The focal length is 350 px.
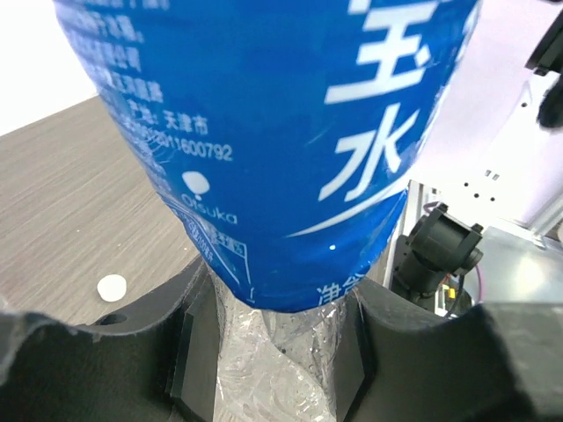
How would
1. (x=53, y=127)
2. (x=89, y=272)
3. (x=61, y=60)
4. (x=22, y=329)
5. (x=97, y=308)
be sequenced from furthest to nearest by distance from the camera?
(x=61, y=60) > (x=53, y=127) > (x=89, y=272) > (x=97, y=308) > (x=22, y=329)

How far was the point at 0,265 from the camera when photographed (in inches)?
16.70

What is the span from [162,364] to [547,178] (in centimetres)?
82.5

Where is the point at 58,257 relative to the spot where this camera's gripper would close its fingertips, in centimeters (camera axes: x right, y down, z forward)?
(-29.1, 4.0, 30.1)

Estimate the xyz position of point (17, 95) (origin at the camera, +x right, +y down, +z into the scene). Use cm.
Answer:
(-49.7, -22.0, 64.0)

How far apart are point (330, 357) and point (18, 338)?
98 millimetres

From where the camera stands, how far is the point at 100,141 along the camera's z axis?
2.133 feet

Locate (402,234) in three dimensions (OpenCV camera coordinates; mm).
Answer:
(215, 38, 617)

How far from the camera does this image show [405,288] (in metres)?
0.527

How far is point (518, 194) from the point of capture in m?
0.714

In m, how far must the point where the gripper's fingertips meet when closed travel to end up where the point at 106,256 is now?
0.398

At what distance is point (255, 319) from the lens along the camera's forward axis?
0.375 ft

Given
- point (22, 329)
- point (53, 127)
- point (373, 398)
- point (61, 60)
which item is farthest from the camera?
point (61, 60)

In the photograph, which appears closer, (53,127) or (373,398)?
(373,398)

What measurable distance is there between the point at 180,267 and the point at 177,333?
1.397 ft

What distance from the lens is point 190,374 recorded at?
0.275ft

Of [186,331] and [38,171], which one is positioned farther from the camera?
[38,171]

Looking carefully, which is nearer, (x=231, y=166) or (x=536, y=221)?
(x=231, y=166)

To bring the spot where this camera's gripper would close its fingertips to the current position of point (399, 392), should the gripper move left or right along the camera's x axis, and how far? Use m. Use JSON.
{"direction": "right", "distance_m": 0.024}

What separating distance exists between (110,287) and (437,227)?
41.7 cm

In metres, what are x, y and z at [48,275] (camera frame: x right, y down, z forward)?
(-0.292, 0.078, 0.427)

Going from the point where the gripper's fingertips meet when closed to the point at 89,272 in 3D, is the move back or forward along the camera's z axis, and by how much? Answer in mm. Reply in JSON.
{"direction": "forward", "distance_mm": 294}

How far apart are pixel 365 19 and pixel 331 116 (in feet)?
0.041

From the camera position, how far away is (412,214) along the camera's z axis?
0.689 meters

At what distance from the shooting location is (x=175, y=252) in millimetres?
496

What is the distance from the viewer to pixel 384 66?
0.046 m

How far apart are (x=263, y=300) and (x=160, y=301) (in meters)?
0.027
